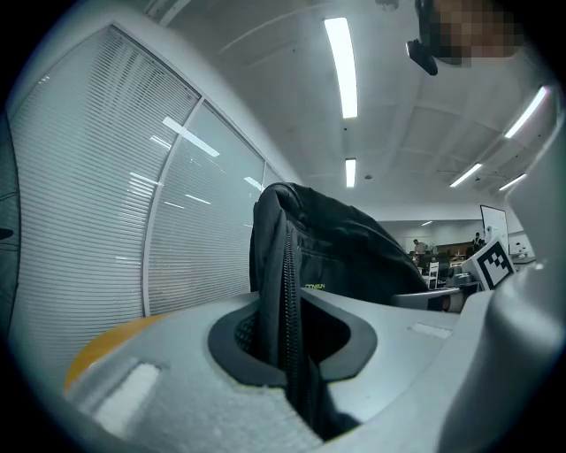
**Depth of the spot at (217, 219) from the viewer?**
approximately 3.6 ft

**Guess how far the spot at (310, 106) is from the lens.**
approximately 6.2 ft

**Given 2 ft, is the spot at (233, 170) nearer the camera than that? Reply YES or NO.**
NO

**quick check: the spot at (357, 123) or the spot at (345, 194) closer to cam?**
the spot at (357, 123)

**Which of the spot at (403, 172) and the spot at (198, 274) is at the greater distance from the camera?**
the spot at (403, 172)

